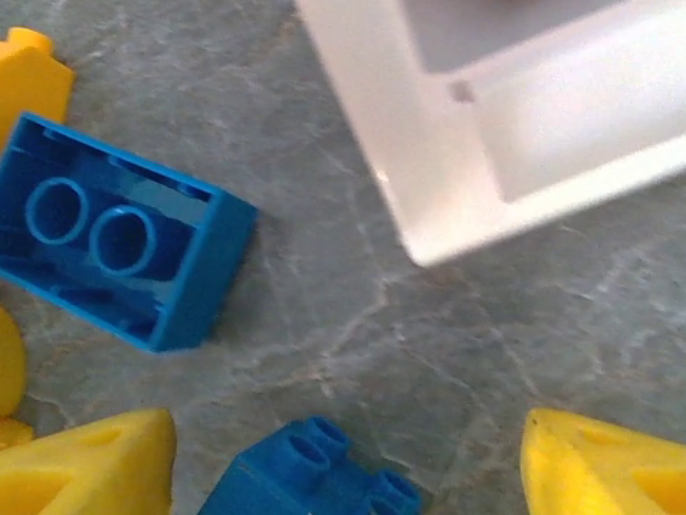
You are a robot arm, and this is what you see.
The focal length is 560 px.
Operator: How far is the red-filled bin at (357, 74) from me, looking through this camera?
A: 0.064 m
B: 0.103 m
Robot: A: 0.064 m
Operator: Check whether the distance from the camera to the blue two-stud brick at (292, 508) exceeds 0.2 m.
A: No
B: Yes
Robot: A: No
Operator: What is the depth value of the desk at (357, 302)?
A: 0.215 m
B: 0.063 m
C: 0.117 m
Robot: C: 0.117 m
